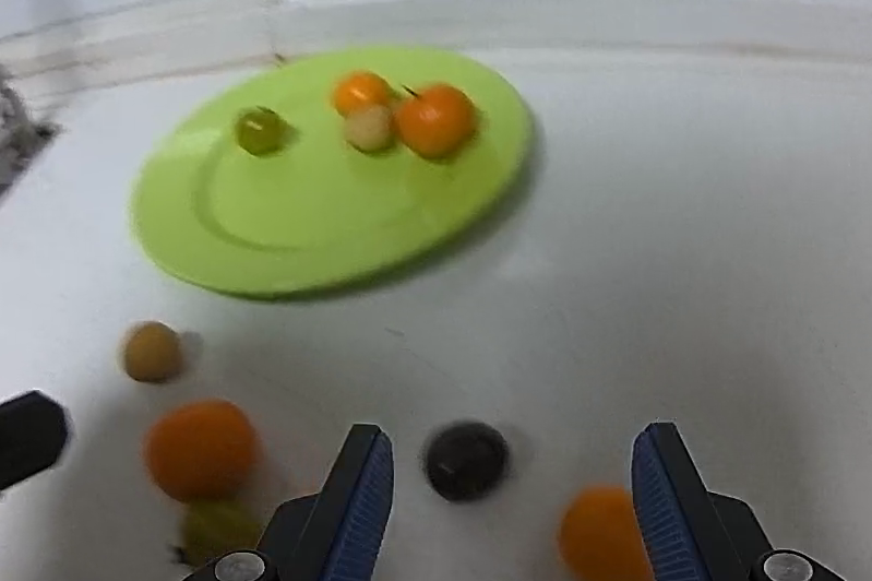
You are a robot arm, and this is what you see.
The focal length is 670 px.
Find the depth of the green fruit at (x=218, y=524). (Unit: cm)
Around 18.8 cm.
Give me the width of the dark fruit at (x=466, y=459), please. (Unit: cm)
2.8 cm or so.
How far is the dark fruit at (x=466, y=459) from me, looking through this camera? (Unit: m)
About 0.204 m.
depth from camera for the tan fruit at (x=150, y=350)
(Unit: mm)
Estimated at 247 mm.
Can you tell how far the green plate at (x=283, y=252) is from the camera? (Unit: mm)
Roughly 301 mm from the viewpoint.
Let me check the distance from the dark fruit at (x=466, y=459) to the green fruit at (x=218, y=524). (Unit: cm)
Straight line: 8.3 cm.
